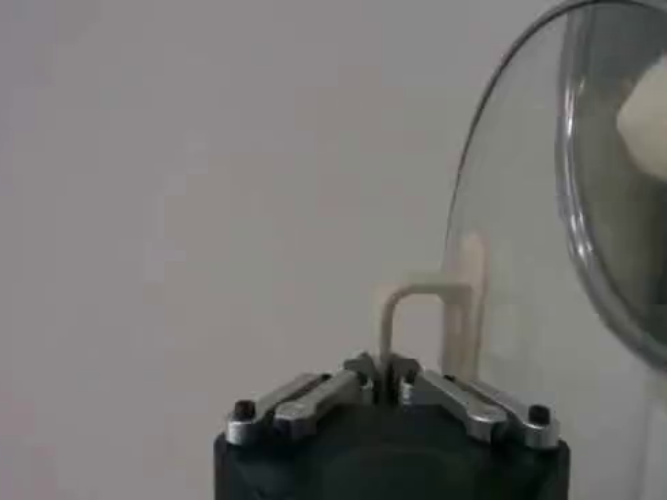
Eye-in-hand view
true distance pixel (x=336, y=143) to pixel (x=385, y=231)	12.0 centimetres
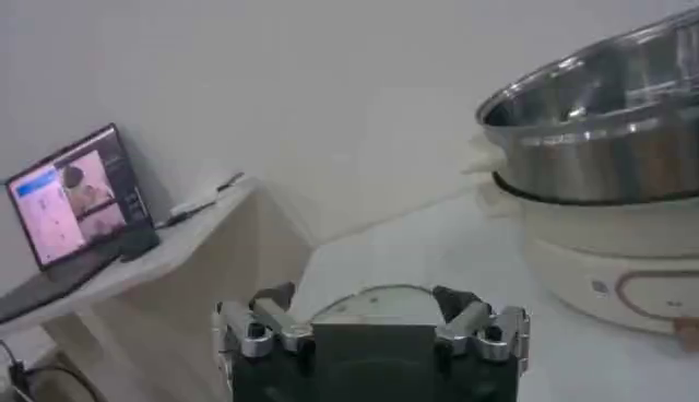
true distance pixel (x=181, y=84) to pixel (x=214, y=264)	45.0 centimetres
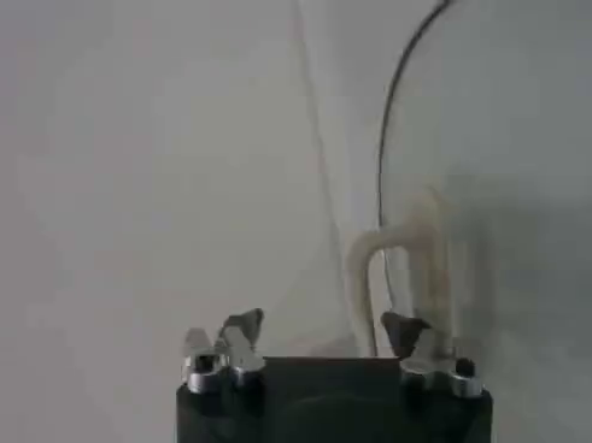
true distance pixel (x=540, y=334) to pixel (x=124, y=246)	53.1 centimetres
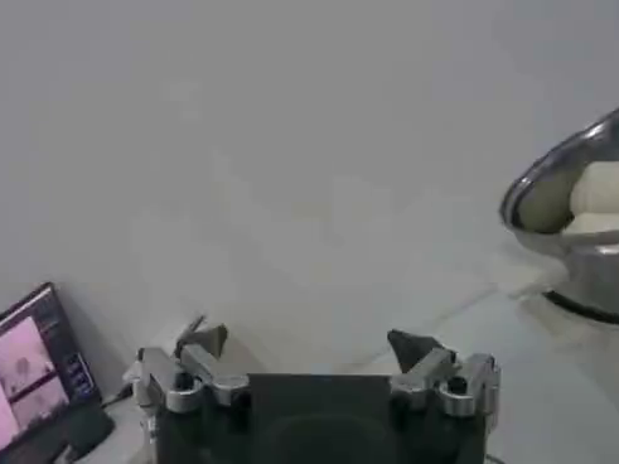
true distance pixel (x=95, y=354) to pixel (x=101, y=124)	47.0 centimetres
